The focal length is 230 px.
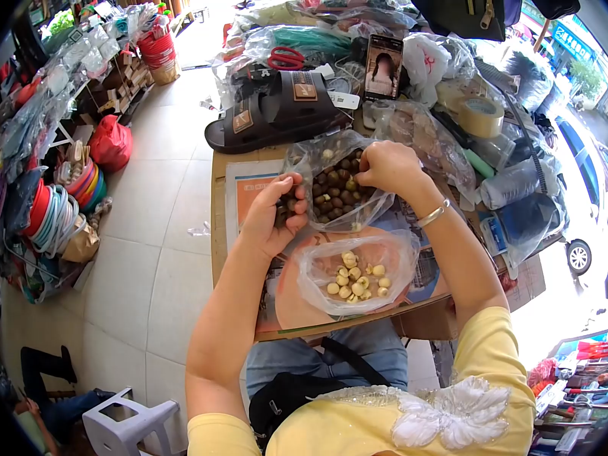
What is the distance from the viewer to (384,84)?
40.0 centimetres

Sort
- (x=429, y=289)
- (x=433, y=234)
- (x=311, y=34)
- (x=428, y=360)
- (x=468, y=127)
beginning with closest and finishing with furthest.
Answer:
(x=433, y=234) → (x=429, y=289) → (x=468, y=127) → (x=311, y=34) → (x=428, y=360)

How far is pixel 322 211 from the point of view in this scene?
0.36 m

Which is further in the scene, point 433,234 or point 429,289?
point 429,289

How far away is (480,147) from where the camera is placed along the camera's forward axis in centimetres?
40.8

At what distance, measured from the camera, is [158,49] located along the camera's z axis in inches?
52.00

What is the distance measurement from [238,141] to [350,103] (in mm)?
212

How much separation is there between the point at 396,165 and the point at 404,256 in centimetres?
12.3

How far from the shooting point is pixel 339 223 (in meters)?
0.34

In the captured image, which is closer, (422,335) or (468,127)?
(468,127)

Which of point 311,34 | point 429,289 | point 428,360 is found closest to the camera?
point 429,289

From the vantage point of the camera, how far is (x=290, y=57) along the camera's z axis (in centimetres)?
40.1

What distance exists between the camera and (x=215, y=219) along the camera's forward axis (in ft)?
1.22

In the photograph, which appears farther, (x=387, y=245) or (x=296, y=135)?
(x=296, y=135)

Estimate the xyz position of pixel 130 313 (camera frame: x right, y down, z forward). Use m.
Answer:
(-0.956, 0.480, 0.959)

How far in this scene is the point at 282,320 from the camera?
309 millimetres

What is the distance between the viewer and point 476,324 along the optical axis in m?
0.22

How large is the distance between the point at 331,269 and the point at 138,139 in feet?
6.06

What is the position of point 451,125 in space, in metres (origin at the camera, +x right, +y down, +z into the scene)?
(0.322, -0.224, 0.400)

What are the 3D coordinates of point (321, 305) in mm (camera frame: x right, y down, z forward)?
(22, 99, 288)

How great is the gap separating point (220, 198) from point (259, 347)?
1.197ft

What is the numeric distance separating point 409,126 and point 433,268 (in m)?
0.26

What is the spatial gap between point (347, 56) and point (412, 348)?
1.24 m
